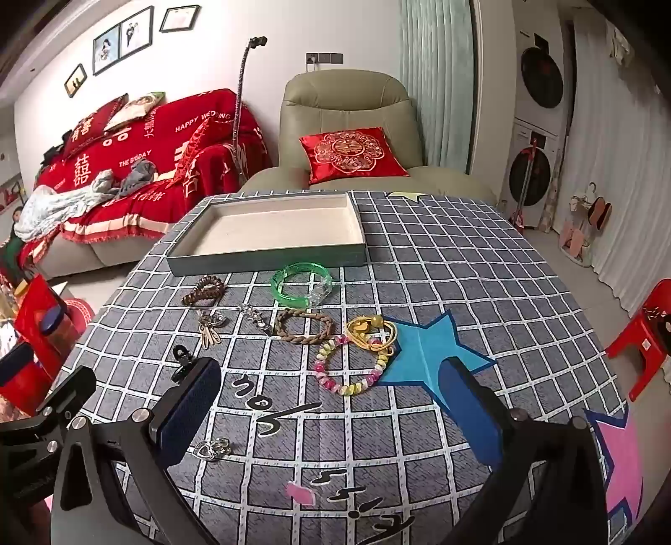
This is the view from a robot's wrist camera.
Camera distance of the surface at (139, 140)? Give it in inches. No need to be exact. It's about 47 inches away.
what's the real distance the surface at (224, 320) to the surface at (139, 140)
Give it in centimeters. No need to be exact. approx 182 centimeters
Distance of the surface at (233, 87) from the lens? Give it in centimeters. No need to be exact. Roughly 132 centimeters.
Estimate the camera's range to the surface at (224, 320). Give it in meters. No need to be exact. 0.28 meters.
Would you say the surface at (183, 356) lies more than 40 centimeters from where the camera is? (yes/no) No.
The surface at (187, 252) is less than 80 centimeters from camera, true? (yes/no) Yes.
